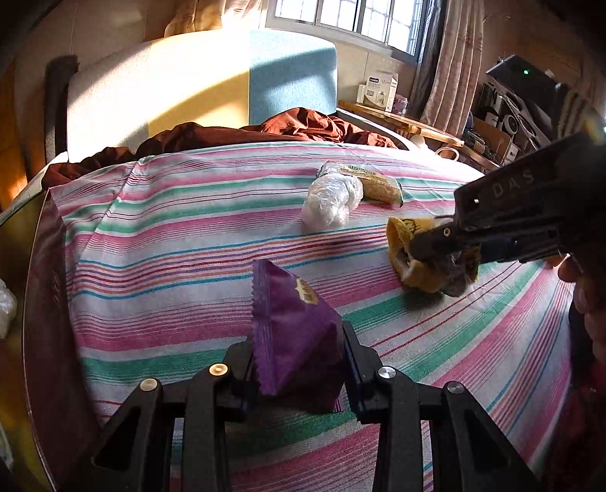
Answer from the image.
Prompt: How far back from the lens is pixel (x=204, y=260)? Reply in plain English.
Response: The camera depth at pixel (x=204, y=260) is 0.151 m.

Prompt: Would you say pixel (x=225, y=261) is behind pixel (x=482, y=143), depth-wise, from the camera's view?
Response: no

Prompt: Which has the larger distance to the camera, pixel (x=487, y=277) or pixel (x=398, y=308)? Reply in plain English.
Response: Measured from the camera, the farther of pixel (x=487, y=277) and pixel (x=398, y=308) is pixel (x=487, y=277).

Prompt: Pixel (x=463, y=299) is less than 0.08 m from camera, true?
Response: no

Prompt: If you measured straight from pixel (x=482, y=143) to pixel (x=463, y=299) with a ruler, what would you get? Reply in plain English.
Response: The segment joining pixel (x=482, y=143) and pixel (x=463, y=299) has a length of 1.883 m.

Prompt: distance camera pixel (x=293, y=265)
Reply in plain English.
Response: The camera's distance to pixel (x=293, y=265) comes out to 0.161 m.

